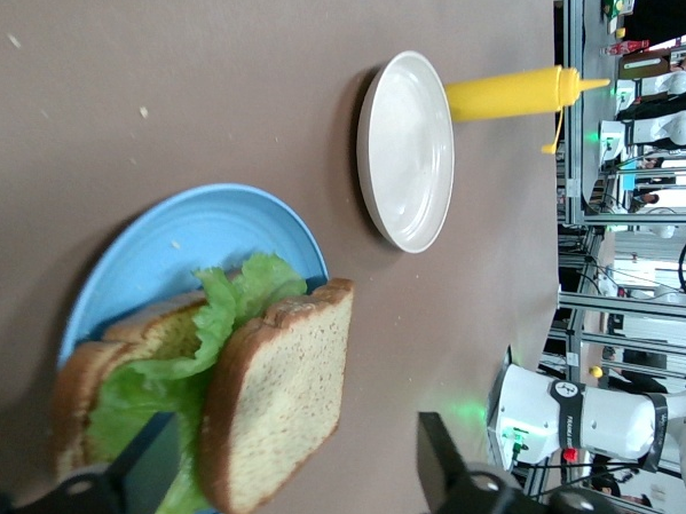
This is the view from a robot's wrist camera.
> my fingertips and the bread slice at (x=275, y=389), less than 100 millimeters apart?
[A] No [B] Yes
B
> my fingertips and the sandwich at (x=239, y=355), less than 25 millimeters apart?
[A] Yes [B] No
B
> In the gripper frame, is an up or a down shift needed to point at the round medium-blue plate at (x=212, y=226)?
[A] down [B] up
B
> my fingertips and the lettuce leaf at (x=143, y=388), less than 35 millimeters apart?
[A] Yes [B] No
B
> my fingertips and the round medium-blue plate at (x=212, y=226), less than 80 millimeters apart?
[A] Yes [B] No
B
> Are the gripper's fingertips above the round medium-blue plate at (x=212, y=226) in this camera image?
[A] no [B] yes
A
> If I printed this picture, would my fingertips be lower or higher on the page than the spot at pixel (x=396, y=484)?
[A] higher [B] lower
A
